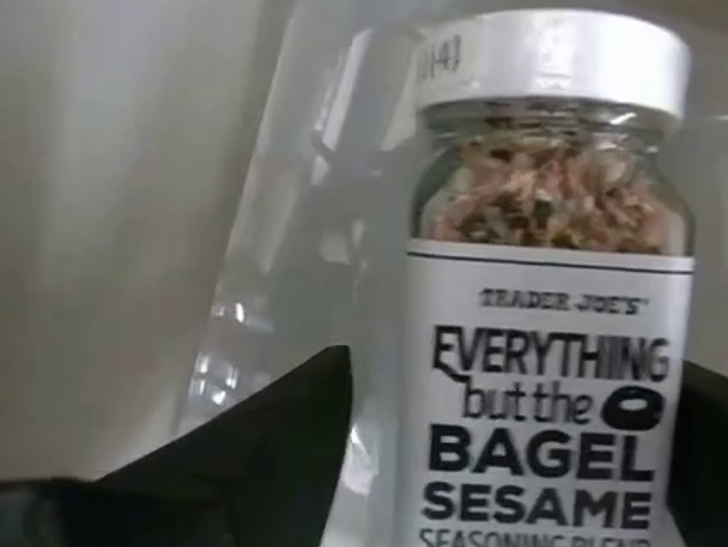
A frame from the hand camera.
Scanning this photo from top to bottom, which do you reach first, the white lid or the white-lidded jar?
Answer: the white lid
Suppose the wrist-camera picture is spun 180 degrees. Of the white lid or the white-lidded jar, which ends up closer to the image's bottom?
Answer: the white lid
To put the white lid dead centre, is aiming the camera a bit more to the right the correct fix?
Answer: yes
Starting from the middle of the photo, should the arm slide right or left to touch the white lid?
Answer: right
